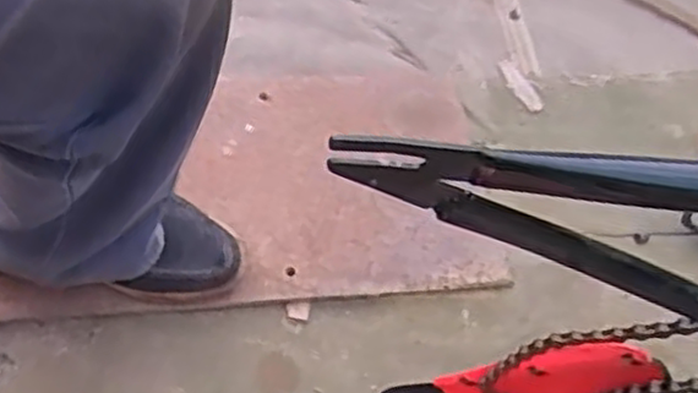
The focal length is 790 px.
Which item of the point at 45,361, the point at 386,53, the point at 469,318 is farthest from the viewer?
the point at 386,53

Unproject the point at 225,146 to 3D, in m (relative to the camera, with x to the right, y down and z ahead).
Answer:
(-0.127, -0.052, 0.799)

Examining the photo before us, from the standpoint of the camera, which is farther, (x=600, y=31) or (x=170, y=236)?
(x=600, y=31)

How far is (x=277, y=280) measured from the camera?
744 mm

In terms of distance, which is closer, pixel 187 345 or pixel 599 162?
pixel 599 162

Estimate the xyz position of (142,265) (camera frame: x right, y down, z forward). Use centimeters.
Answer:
(-17.7, 5.9, 66.1)

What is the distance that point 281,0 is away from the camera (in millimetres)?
917

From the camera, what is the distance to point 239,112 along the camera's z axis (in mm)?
825

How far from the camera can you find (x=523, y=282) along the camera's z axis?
0.797m

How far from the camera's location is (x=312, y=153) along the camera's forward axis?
32.38 inches

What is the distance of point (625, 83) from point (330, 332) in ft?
1.396

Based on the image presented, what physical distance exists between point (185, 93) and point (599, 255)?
23.9 centimetres

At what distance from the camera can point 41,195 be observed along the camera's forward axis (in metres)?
0.480

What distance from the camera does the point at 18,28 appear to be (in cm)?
30.4

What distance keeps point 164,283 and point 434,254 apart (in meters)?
0.261

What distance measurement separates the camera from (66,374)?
0.679 meters

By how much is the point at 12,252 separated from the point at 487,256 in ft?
1.441

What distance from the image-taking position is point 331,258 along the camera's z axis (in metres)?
0.766

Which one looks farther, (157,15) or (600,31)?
(600,31)

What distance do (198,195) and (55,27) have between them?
18.34 inches

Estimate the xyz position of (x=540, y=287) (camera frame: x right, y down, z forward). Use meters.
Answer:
(0.177, 0.085, 0.801)

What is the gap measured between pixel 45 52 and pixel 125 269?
369mm

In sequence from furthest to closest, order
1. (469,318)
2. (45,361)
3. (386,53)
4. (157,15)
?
(386,53) → (469,318) → (45,361) → (157,15)
